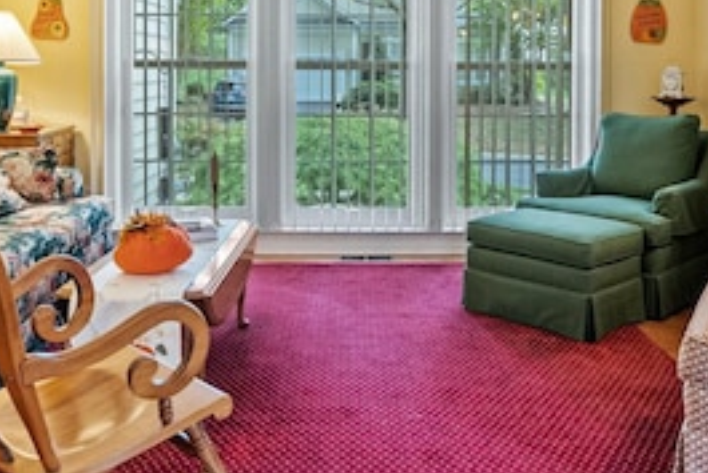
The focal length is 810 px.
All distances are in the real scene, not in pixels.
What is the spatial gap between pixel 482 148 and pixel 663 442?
8.27 ft

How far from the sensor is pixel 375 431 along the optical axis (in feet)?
9.27

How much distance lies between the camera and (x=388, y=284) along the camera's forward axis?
4.49 metres

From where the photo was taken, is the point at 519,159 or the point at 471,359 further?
the point at 519,159

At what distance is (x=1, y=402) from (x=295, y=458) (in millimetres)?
925

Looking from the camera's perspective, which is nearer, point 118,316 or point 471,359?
point 118,316

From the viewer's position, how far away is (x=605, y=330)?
3672mm

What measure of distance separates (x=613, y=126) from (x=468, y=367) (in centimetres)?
186

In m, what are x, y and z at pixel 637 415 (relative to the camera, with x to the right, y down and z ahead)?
(0.99, 0.60, 2.94)

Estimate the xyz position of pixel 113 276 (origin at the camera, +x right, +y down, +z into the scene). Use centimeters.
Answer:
(-84, 13, 290)

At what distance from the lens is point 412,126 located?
4.91m

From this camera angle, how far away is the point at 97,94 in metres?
4.84

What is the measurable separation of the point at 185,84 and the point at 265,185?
31.4 inches

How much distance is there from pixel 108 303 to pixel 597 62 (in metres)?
3.36

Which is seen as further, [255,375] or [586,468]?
[255,375]

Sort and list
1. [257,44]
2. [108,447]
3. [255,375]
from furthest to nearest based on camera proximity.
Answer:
[257,44]
[255,375]
[108,447]

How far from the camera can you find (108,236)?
163 inches

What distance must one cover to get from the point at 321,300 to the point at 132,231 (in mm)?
1483

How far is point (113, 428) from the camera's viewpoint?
195cm

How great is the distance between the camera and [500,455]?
2.67m

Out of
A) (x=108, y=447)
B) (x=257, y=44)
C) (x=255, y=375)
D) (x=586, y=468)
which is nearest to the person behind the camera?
(x=108, y=447)

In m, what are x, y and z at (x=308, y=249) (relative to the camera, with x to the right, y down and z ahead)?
(-0.28, 0.06, 5.03)

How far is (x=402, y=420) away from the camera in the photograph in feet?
9.52
